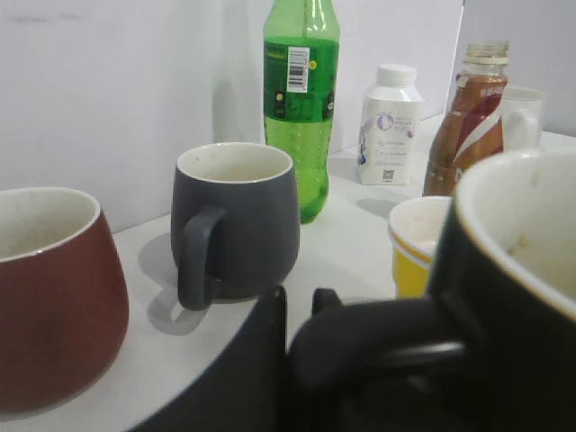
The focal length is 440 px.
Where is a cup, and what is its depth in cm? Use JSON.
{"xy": [235, 233], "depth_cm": 26.8}
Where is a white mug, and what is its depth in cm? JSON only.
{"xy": [523, 103], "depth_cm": 49.3}
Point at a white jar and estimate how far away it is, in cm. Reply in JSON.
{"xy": [391, 114], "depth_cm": 44.5}
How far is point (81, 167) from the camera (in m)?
0.338
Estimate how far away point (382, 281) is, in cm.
32.0
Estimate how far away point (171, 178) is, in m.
0.401
